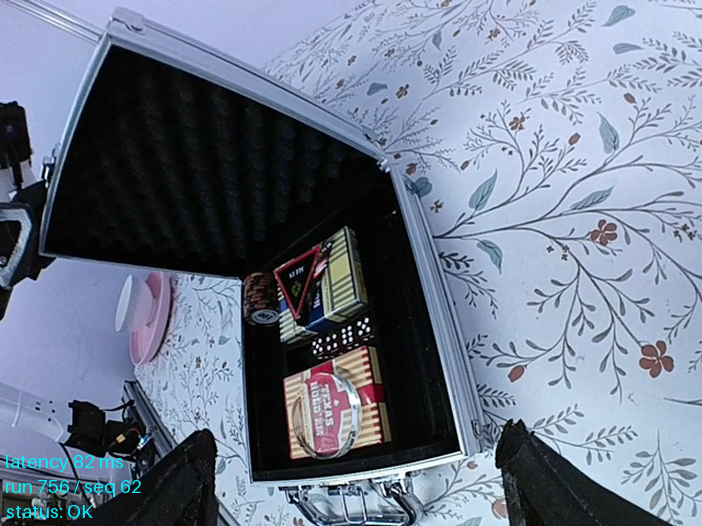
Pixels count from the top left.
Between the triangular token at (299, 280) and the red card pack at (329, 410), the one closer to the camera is the red card pack.
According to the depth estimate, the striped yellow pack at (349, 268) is 0.27 meters from the camera.
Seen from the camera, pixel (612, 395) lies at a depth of 0.15 meters.
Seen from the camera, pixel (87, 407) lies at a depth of 0.51 meters.
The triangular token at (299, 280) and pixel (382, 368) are 0.10 meters apart.
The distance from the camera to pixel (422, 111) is 0.31 meters.
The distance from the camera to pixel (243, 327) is 0.33 meters.
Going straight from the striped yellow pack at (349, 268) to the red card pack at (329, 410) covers 0.10 meters.
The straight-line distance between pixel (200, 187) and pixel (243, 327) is 0.14 meters.
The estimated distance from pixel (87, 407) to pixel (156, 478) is 0.65 meters.
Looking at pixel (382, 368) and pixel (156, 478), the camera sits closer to pixel (156, 478).
